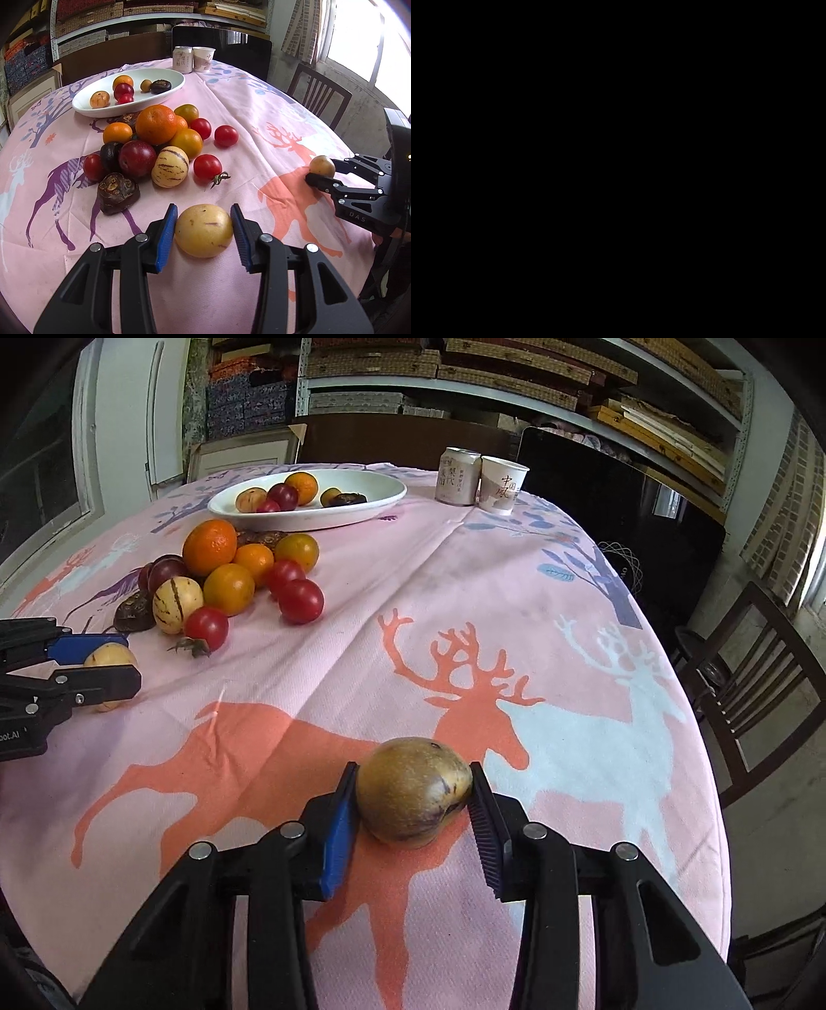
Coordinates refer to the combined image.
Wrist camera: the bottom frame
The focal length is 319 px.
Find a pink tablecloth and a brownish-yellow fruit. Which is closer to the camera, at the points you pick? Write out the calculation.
Pink tablecloth: pixel (516, 586), depth ~ 24.5 cm
Brownish-yellow fruit: pixel (413, 791), depth ~ 9.1 cm
Comparison: 9.1 < 24.5
Closer to the camera: brownish-yellow fruit
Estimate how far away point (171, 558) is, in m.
0.173
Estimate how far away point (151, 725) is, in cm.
12.4
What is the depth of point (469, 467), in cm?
37.3
